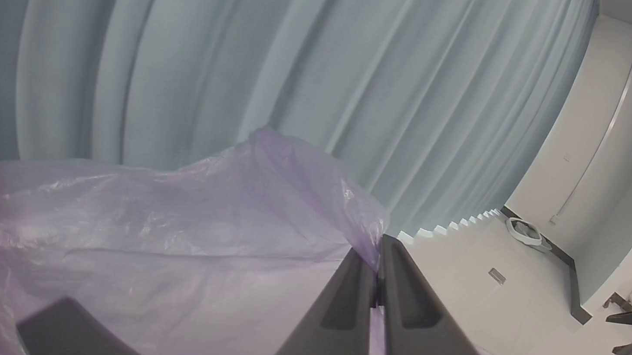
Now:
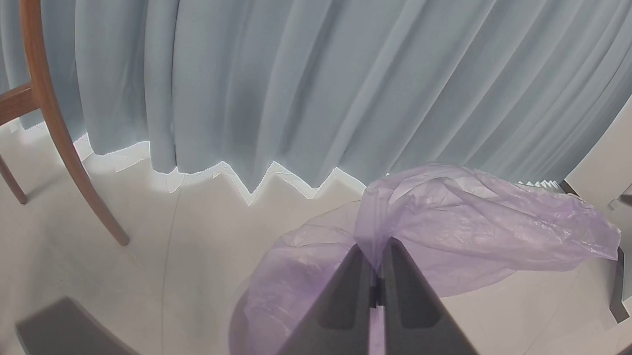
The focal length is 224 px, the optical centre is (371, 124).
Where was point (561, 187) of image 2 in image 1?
[502, 212]
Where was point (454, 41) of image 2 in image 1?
[390, 127]
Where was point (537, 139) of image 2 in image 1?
[473, 183]
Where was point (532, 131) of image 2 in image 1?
[468, 178]
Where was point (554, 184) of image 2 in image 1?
[497, 211]
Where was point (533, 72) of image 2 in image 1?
[463, 134]
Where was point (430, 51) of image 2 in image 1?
[369, 137]
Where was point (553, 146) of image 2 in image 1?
[489, 183]
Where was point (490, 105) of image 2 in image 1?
[426, 167]
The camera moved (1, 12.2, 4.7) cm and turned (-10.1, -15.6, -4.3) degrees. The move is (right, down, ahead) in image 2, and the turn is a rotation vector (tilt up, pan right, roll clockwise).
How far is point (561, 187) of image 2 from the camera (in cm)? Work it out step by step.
Match in image 1: (502, 212)
Lens distortion: too large to triangulate
Depth ~ 195.8 cm
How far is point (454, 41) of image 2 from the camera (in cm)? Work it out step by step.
Match in image 1: (390, 127)
Lens distortion: too large to triangulate
Depth ~ 52.4 cm
